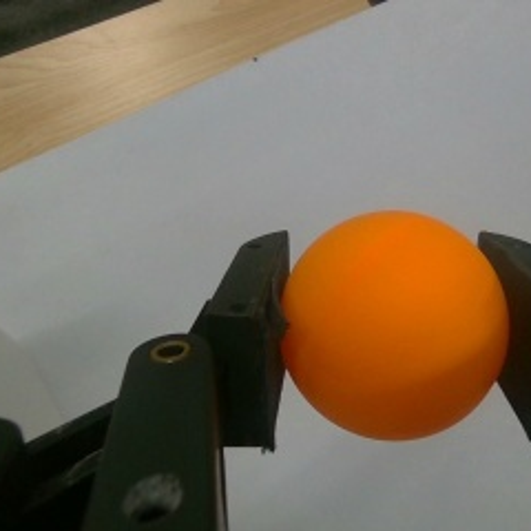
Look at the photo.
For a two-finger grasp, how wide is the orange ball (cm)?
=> 3.9
